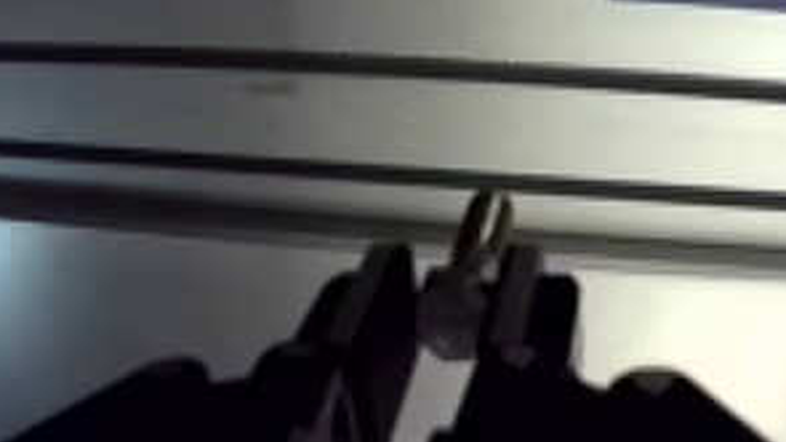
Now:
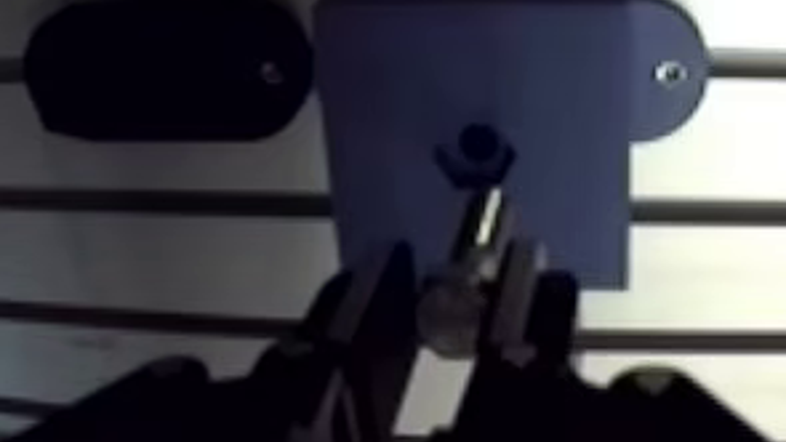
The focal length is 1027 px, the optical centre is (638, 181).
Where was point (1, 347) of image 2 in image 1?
[170, 96]
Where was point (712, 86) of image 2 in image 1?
out of view
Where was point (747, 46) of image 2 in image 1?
out of view
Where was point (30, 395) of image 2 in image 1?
[193, 145]
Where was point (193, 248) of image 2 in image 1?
out of view
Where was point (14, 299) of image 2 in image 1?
[194, 45]
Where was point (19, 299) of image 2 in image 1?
[200, 45]
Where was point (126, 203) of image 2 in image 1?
out of view
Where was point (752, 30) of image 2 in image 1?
out of view
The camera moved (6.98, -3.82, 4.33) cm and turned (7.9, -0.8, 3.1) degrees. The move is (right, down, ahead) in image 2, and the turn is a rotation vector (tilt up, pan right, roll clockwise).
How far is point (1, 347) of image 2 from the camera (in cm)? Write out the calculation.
In image 1: (170, 96)
Lens distortion: too large to triangulate
Depth by eye ≈ 35.5 cm
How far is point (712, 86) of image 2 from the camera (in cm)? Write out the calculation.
In image 1: out of view, so can't triangulate
Depth by eye ≈ 30.9 cm
